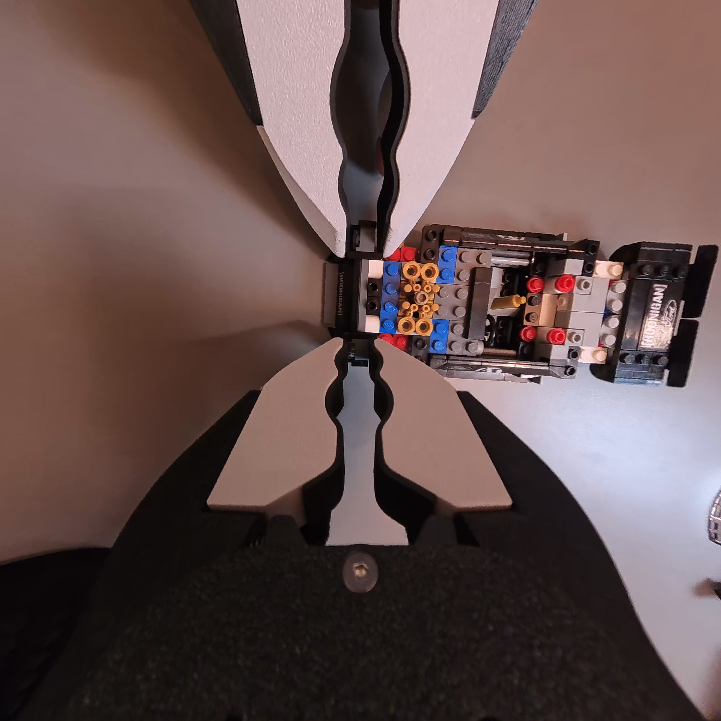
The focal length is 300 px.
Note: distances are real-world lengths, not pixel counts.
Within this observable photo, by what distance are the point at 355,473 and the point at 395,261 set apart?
117 mm

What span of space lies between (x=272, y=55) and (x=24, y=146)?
0.142 m

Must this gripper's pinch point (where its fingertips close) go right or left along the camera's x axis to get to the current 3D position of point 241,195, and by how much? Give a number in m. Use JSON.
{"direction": "left", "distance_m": 0.058}

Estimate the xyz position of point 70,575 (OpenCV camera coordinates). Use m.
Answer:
(-0.151, 0.112, 0.158)

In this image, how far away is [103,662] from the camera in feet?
0.133

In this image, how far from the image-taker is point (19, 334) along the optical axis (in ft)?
0.491

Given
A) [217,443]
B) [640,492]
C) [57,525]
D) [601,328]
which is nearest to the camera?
[217,443]

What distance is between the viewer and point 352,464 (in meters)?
0.173

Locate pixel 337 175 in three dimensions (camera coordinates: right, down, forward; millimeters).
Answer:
(-8, -63, 104)

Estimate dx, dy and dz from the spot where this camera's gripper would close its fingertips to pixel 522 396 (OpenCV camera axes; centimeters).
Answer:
(9.3, 2.9, 2.9)

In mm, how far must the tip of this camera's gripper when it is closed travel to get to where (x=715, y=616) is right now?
311

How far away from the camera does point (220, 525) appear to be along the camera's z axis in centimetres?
6.0

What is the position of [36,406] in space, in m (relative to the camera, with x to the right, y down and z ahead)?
(-0.166, 0.024, 0.155)

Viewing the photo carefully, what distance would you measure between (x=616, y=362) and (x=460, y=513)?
0.437 ft

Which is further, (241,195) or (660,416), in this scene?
(660,416)

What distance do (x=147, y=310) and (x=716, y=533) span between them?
36.5 centimetres

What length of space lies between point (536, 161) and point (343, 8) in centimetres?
12.3

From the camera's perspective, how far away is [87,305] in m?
0.150

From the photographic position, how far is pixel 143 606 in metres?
0.049

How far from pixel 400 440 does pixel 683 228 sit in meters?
0.207

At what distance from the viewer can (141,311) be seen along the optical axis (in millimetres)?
152

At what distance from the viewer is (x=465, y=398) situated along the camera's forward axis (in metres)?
0.092

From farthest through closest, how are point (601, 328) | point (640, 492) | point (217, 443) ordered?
point (640, 492) → point (601, 328) → point (217, 443)

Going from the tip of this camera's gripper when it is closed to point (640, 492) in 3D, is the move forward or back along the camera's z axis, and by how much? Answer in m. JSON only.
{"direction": "forward", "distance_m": 0.043}

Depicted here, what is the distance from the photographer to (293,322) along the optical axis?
0.158 meters

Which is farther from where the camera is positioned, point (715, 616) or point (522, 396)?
point (715, 616)

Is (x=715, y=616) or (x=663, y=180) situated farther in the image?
(x=715, y=616)
